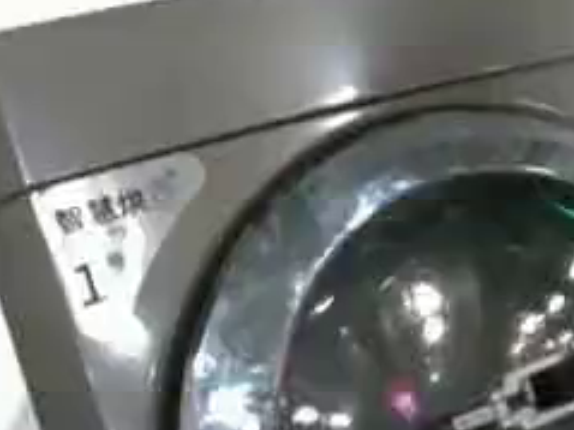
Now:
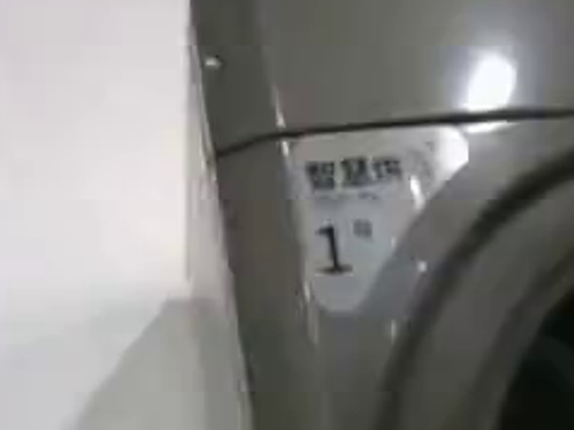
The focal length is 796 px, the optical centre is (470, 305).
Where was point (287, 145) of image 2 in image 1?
[35, 198]
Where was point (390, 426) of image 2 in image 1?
[170, 425]
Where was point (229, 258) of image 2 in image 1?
[6, 307]
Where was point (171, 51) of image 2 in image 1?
hidden
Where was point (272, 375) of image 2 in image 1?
[60, 402]
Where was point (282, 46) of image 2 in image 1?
[17, 111]
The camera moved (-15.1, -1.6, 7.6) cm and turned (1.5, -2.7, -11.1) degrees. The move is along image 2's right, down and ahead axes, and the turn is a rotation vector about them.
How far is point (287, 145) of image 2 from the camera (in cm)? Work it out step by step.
Match in image 1: (35, 198)
Lens distortion: small
Corrected for the turn = (35, 198) rotated by (-1.5, 2.7, 11.1) degrees = (110, 145)
Disparity in x = 110 - 287 = -177 px
Pixels from centre = 110 - 470 = -360 px
Depth = (focal length * move right - pixels from centre * move ahead) / disparity = (796 * (-15.1) - (-360) * 7.6) / (-177) = (-12019.6 - (-2736)) / (-177) = -9283.6 / (-177) = 52.4 cm
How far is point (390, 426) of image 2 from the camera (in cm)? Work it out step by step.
Match in image 1: (170, 425)
Lens distortion: small
Corrected for the turn = (170, 425) rotated by (-1.5, 2.7, 11.1) degrees = (192, 388)
Disparity in x = 192 - 390 = -198 px
Pixels from centre = 192 - 470 = -278 px
Depth = (focal length * move right - pixels from centre * move ahead) / disparity = (796 * (-15.1) - (-278) * 7.6) / (-198) = (-12019.6 - (-2112.8)) / (-198) = -9906.8 / (-198) = 50.0 cm
